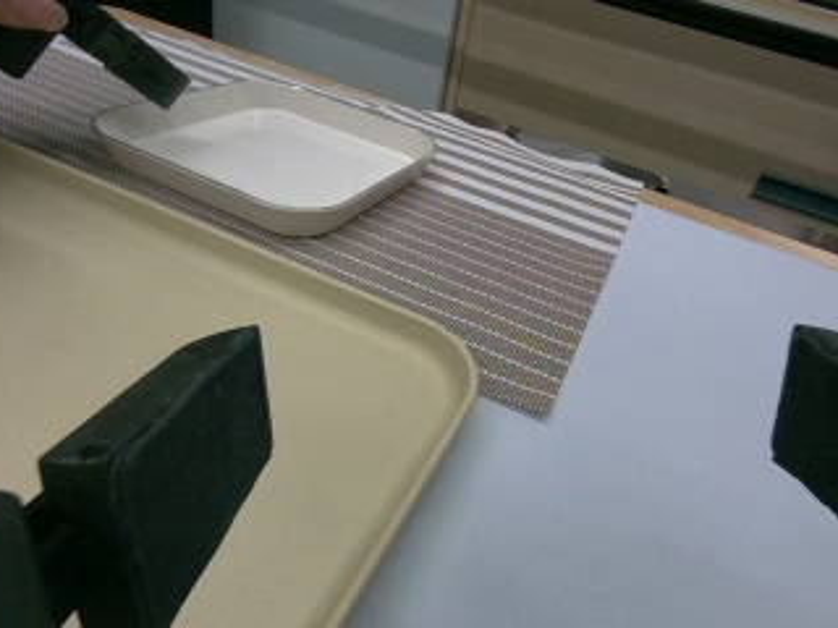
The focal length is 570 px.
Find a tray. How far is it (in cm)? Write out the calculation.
Location: (263, 150)
Opposite edges: (131, 105), (385, 195)
Size in the image = √((385 - 131)² + (195 - 105)²) = 269 px
Actual size ≈ 15.3 cm
Distance = focal length · actual size / size in the image = 570 · 15.3 / 269 = 32.4 cm
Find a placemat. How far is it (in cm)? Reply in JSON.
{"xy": [488, 244], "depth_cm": 30.9}
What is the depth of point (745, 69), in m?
1.21
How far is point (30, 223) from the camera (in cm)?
23.6
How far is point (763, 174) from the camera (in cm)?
129.9
